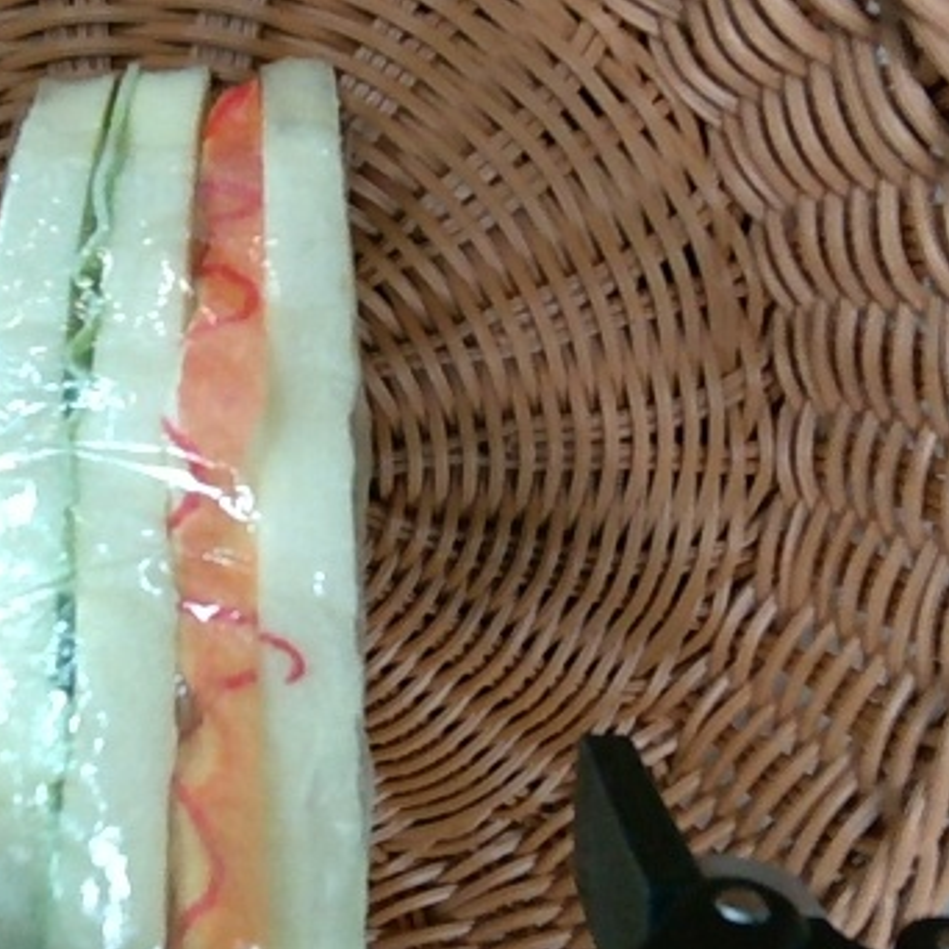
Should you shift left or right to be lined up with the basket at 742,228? Right
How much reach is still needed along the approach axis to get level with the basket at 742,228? 3 centimeters
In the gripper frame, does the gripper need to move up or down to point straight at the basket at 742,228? Up
